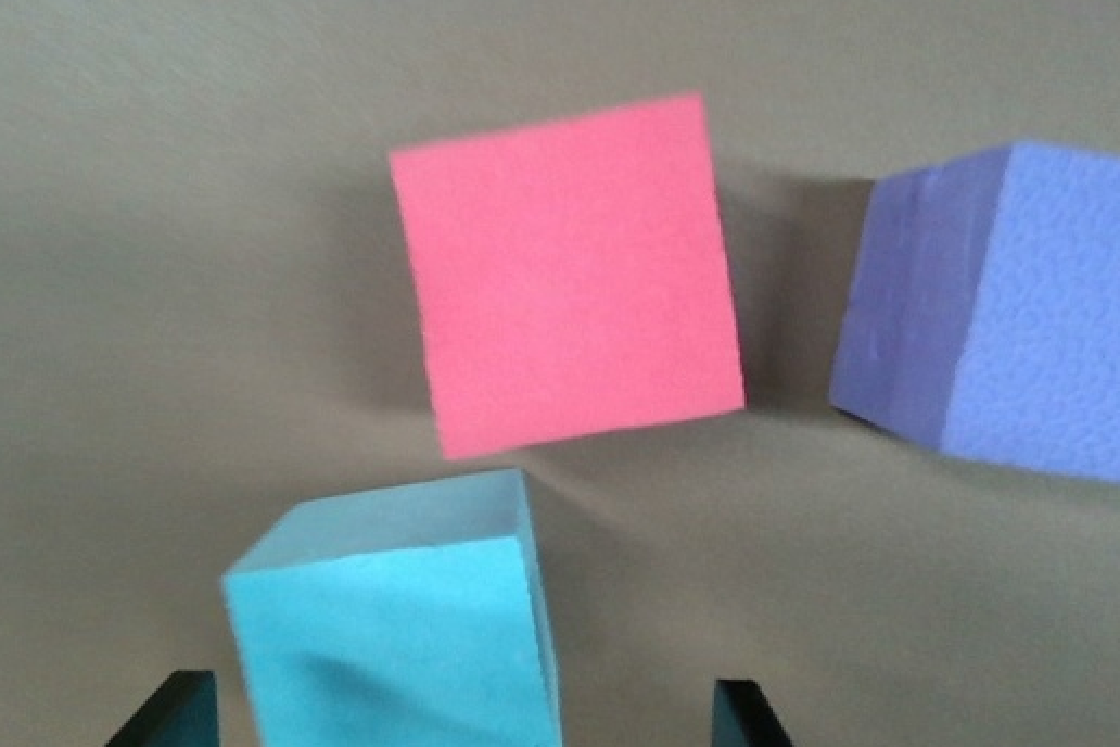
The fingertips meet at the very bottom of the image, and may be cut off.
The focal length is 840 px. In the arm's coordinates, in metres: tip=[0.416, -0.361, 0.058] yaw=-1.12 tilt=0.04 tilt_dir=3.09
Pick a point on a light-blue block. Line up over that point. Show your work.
Light-blue block: at (402, 654)
Where the gripper would land: (469, 704)
Offset right in the image ≈ -0.013 m
Offset up in the image ≈ 0.011 m
Image right, in the arm's axes = (cos(yaw), sin(yaw)) = (cos(-1.12), sin(-1.12)) = (0.436, -0.900)
Image up, in the arm's axes = (-sin(yaw), cos(yaw)) = (0.900, 0.436)
Move = offset right · image right + offset up · image up = -0.013 · (0.436, -0.900) + 0.011 · (0.900, 0.436) = (0.004, 0.016) m
Target = tip + move = (0.416, -0.361) + (0.004, 0.016) = (0.420, -0.345) m
Distance to move = √(0.004² + 0.016²) = 0.016 m
Already lined up (within 0.02 m)? 0.016 < 0.02, so yes
